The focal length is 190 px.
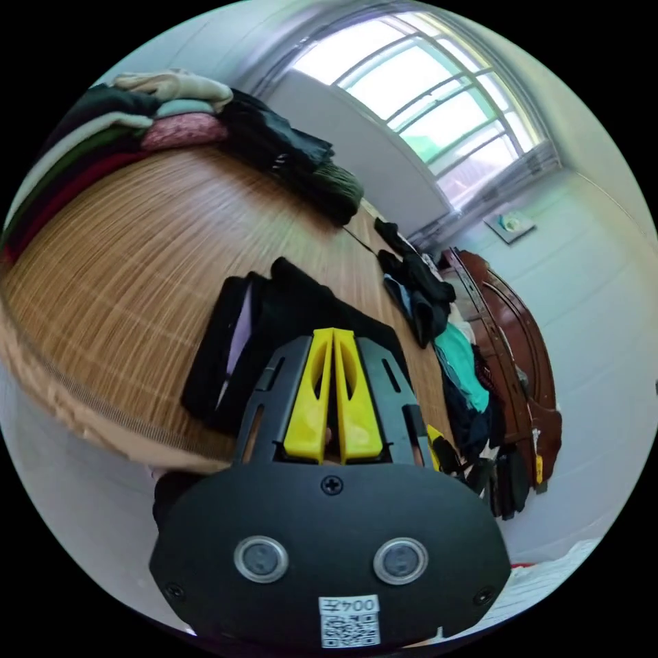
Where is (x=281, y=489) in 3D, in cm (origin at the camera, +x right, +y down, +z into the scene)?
(-1.4, 4.4, 4.4)

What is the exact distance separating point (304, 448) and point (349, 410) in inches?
0.91

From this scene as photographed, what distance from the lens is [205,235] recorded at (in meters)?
0.27

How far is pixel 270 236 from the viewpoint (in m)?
0.38

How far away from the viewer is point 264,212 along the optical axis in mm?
400

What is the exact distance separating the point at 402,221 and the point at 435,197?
0.52 meters

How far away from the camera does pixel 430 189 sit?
1.67 metres

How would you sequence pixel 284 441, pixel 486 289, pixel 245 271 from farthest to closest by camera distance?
pixel 486 289
pixel 245 271
pixel 284 441

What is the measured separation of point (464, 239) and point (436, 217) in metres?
0.45

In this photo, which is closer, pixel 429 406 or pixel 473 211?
pixel 429 406

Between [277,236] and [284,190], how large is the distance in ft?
0.90

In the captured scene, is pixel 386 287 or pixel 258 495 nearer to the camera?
pixel 258 495

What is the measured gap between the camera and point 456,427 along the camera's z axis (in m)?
0.58

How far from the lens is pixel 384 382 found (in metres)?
0.08

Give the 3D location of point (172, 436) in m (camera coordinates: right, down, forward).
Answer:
(-0.159, 0.103, 0.139)

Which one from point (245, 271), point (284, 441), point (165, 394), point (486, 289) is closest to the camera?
point (284, 441)

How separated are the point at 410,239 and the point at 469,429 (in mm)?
2297

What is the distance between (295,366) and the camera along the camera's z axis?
0.09m

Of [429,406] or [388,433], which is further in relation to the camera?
[429,406]

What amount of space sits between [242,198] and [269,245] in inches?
6.67

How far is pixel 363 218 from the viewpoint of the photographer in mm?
959

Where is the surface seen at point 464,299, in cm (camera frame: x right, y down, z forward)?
(123.2, -31.8, 151.6)

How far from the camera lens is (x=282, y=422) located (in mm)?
68
